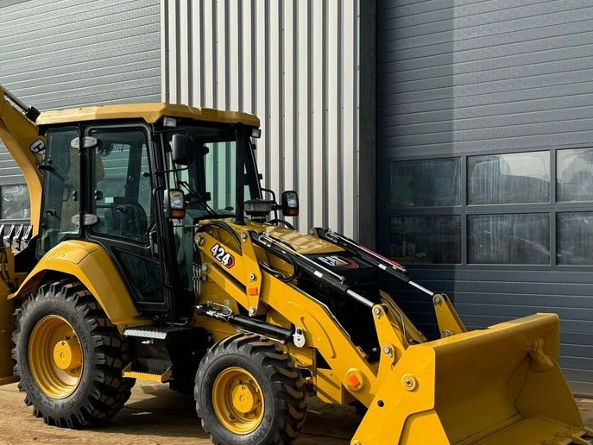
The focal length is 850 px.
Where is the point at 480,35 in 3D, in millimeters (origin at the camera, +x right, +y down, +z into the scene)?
(2085, -2119, 9736)

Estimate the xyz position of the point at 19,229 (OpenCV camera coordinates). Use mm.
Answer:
(-3132, 83, 9538)

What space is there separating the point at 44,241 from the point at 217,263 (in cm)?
200

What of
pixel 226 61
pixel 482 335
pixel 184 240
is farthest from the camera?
pixel 226 61

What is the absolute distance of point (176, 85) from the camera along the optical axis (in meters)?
11.7

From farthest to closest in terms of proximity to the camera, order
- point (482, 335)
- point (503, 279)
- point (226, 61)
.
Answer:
point (226, 61), point (503, 279), point (482, 335)

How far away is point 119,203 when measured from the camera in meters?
7.50

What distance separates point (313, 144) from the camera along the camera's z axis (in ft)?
33.8

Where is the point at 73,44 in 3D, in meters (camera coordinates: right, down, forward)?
(-3.47, -2.78, 13.24)

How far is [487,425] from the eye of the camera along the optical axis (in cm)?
641

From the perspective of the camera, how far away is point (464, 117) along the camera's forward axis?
9.82 m

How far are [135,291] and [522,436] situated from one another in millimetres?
3409

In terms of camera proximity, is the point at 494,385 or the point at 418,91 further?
the point at 418,91

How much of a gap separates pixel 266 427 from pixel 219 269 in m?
1.48

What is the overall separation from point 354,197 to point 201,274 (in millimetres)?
3223

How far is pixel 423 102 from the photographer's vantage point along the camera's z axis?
1012cm

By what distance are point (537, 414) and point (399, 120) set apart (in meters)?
4.37

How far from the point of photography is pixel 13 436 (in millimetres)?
7216

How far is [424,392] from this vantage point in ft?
17.8

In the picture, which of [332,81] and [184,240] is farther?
[332,81]

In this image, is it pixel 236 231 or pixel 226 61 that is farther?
pixel 226 61

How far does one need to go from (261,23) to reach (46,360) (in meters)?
5.28

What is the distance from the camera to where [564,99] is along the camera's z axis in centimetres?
920
